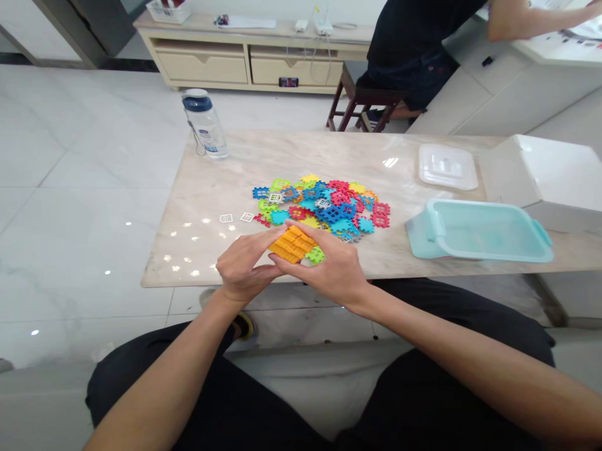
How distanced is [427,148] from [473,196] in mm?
282

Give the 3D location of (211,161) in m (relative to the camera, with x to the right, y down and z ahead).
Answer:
(-0.287, -0.269, 0.613)

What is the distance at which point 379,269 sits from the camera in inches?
19.72

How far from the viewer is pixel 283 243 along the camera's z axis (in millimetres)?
247

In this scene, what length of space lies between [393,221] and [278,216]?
1.063 ft

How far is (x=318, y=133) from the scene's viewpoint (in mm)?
745

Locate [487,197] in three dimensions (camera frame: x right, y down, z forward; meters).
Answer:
(0.600, -0.122, 0.665)

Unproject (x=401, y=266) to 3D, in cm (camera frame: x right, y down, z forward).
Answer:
(25.2, 13.5, 51.5)

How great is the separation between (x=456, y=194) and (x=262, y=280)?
28.54 inches

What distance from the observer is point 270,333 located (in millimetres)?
787

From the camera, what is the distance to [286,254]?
250mm

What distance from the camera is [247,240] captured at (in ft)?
0.897

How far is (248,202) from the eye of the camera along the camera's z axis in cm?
55.0

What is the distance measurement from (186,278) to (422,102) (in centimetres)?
148.9

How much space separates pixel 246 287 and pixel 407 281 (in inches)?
17.16

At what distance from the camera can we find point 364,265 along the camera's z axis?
19.80 inches

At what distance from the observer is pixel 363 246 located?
1.725ft
